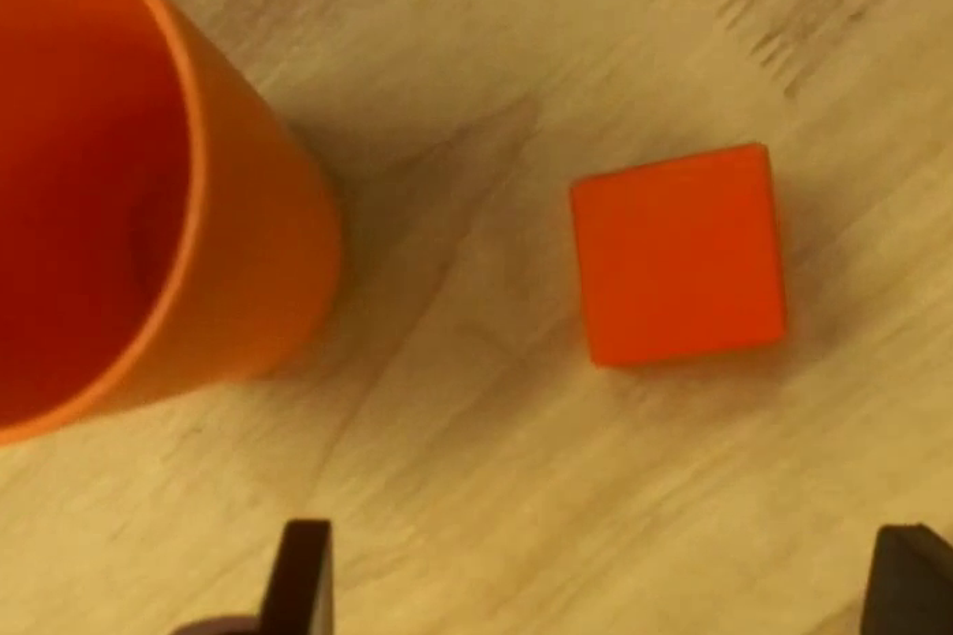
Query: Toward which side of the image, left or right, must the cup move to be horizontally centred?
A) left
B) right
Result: B) right
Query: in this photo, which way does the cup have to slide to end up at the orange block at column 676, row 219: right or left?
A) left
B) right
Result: B) right
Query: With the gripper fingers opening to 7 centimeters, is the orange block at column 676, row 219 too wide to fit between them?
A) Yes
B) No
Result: B) No
